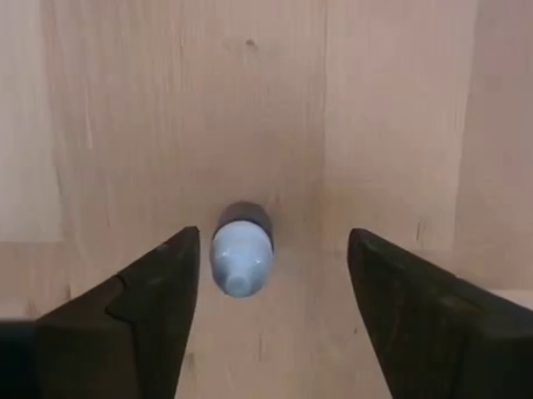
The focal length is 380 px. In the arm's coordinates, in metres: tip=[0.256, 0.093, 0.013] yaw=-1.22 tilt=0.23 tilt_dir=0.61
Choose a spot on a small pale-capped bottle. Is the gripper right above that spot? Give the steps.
Small pale-capped bottle: pixel (242, 251)
Spot straight below the gripper: (278, 254)
Gap right in the picture ≈ -0.010 m
Gap up in the picture ≈ 0.006 m
Picture right, in the arm's axes = (cos(yaw), sin(yaw)) = (cos(-1.22), sin(-1.22)) = (0.344, -0.939)
Picture up, in the arm's axes = (-sin(yaw), cos(yaw)) = (0.939, 0.344)
Move = gap right × picture right + gap up × picture up = -0.010 × (0.344, -0.939) + 0.006 × (0.939, 0.344) = (0.002, 0.011) m
New position = tip + move = (0.256, 0.093) + (0.002, 0.011) = (0.258, 0.104) m
Distance to move = √(0.002² + 0.011²) = 0.011 m
Lined up (within 0.02 m)? 0.011 < 0.02, so yes
